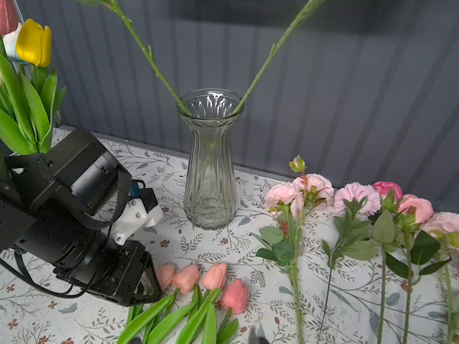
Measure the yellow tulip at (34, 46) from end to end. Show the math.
Real size ≈ 4.1 cm
Edges: (29, 62), (41, 26)
Size in pixels = √((41 - 29)² + (62 - 26)²) = 38 px
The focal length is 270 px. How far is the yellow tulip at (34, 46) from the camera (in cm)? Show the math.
Distance from the camera = focal length · real size / size in pixels = 270 · 4.1 / 38 = 29.1 cm
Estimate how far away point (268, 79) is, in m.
0.505
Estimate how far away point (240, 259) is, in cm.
46.5
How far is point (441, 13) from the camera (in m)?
0.365
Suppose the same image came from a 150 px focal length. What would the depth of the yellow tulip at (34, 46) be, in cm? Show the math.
Distance from the camera = focal length · real size / size in pixels = 150 · 4.1 / 38 = 16.2 cm
